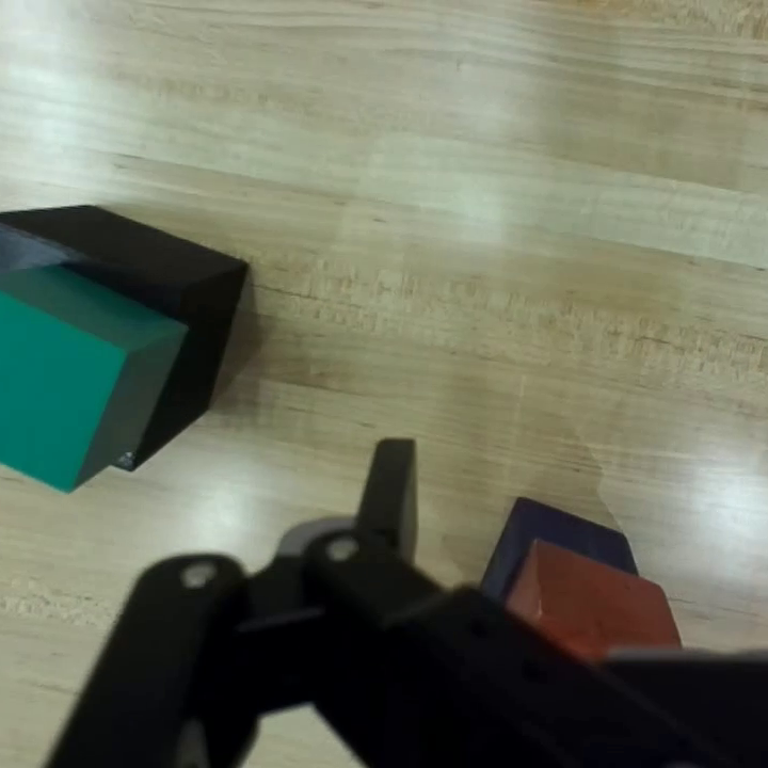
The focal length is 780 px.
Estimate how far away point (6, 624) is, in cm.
35.8
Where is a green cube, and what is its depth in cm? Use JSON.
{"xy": [58, 353], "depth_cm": 20.4}
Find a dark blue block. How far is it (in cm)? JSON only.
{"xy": [537, 521], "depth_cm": 31.2}
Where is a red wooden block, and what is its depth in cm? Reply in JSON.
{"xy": [598, 609], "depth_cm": 24.5}
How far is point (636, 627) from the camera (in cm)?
24.4
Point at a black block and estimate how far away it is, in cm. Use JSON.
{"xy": [158, 268], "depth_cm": 25.5}
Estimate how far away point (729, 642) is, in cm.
34.2
